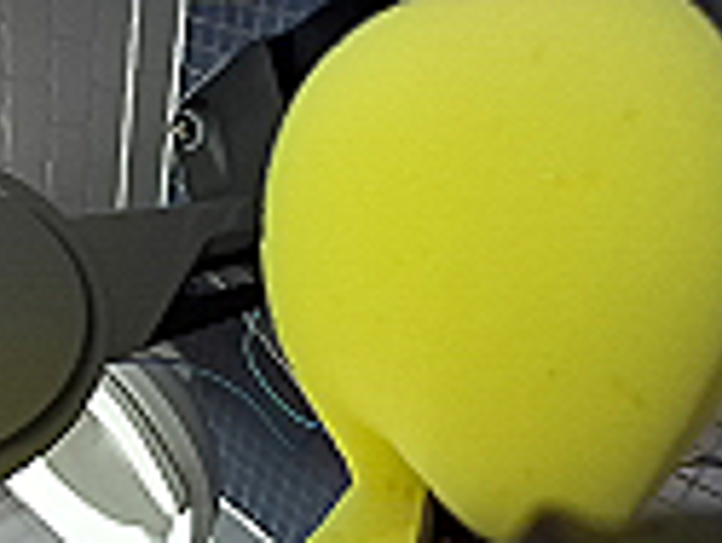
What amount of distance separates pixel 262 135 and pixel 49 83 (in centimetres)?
69.4

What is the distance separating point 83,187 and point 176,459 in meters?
0.752

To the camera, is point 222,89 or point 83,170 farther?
point 83,170

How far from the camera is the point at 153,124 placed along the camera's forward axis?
3.871ft

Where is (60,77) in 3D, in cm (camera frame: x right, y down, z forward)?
(-62.6, -40.5, 109.3)

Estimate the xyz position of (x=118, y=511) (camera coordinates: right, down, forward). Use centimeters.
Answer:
(-42.6, 42.3, 90.8)

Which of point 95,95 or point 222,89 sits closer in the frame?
point 222,89

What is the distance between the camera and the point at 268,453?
1160 millimetres

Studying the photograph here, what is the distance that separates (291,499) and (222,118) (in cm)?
85.9

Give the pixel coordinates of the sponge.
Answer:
(528,262)

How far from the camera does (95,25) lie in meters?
1.090

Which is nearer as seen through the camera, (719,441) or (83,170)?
(719,441)

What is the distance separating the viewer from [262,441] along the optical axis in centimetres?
115.9

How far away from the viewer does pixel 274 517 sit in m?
1.204

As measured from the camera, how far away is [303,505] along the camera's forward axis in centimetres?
113.8

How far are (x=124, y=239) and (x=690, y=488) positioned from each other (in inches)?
33.33

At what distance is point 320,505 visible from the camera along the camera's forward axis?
43.60 inches

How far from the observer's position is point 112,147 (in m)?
1.236
